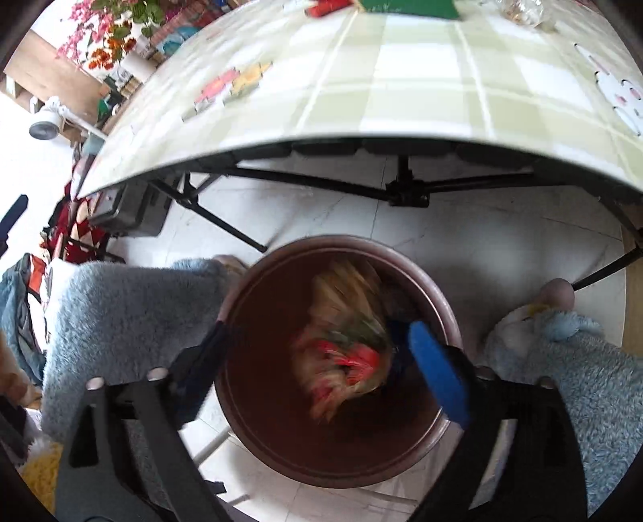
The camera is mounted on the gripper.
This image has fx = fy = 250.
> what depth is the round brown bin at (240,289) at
~26.5 cm
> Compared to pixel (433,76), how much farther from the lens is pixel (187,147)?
~4.9 cm
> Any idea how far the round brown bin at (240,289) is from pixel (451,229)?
~48.3 cm
